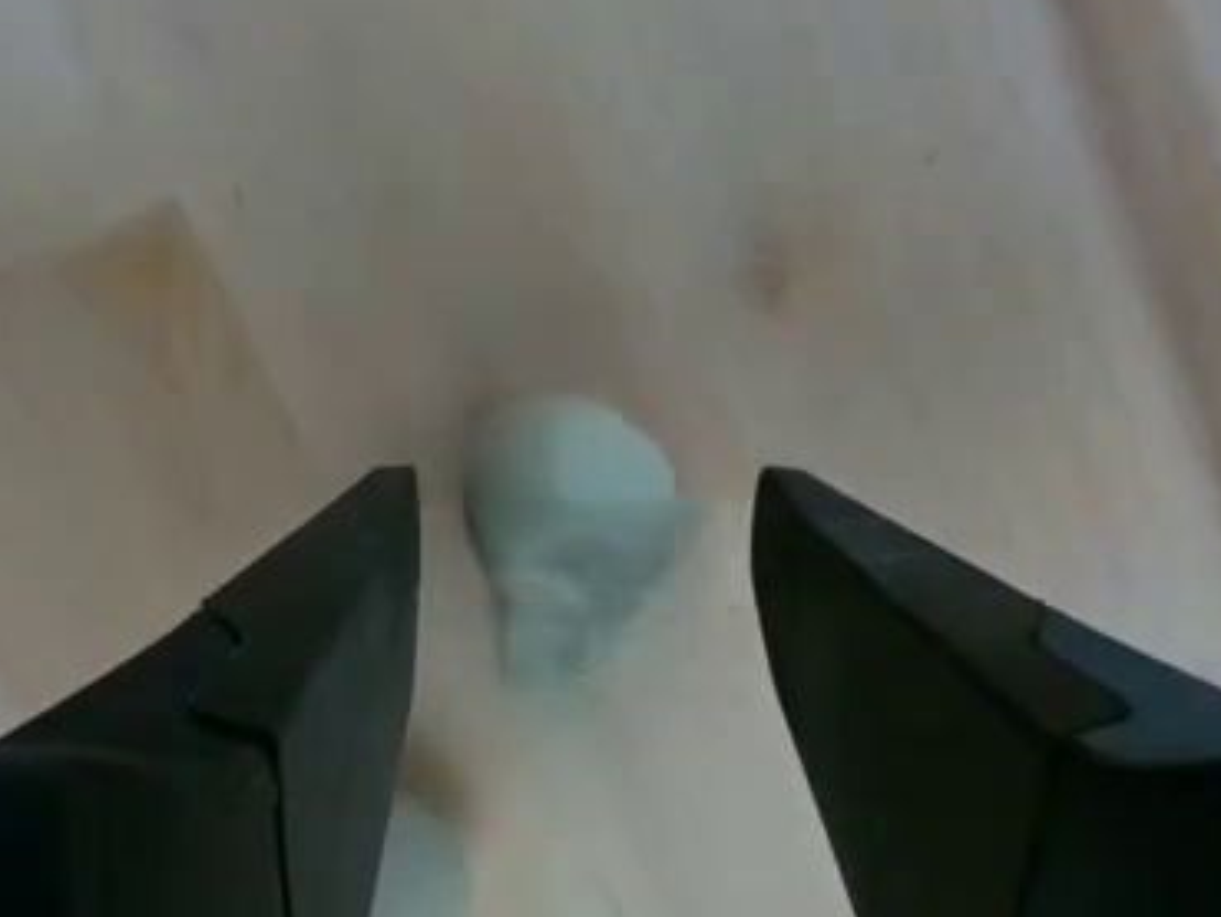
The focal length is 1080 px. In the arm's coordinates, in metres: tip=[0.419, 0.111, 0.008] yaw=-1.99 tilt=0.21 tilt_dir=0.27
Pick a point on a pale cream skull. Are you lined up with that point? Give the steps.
Pale cream skull: pixel (567, 537)
Going straight down, the gripper lands at: (613, 513)
Gap right in the image ≈ -0.005 m
Gap up in the image ≈ -0.002 m
Image right, in the arm's axes = (cos(yaw), sin(yaw)) = (cos(-1.99), sin(-1.99)) = (-0.407, -0.913)
Image up, in the arm's axes = (-sin(yaw), cos(yaw)) = (0.913, -0.407)
Move = gap right * image right + gap up * image up = -0.005 * (-0.407, -0.913) + (-0.002) * (0.913, -0.407) = (0.000, 0.005) m
Target = tip + move = (0.419, 0.111) + (0.000, 0.005) = (0.419, 0.116) m
Distance to move = sqrt(0.000^2 + 0.005^2) = 0.005 m
Lined up (within 0.02 m)? 0.005 < 0.02, so yes
